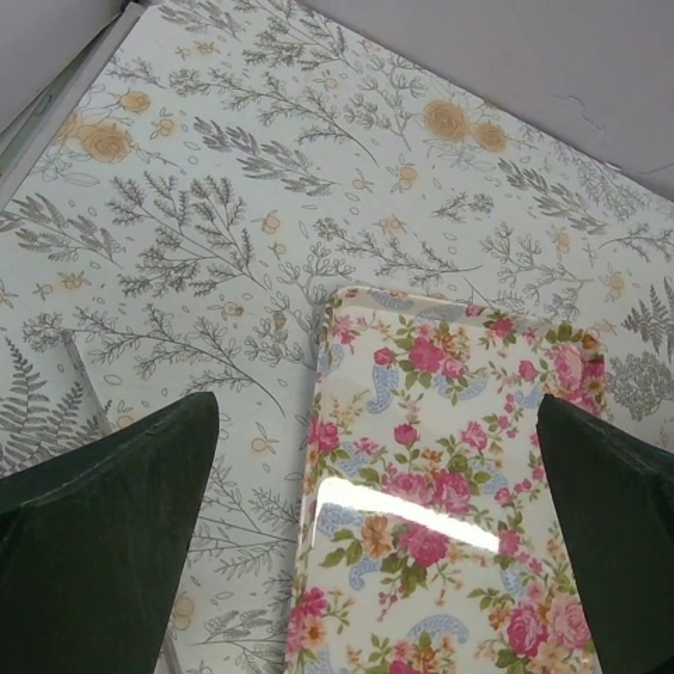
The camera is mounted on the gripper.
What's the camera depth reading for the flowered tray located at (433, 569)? about 34.6 cm
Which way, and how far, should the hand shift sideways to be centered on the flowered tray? 3.2 cm right
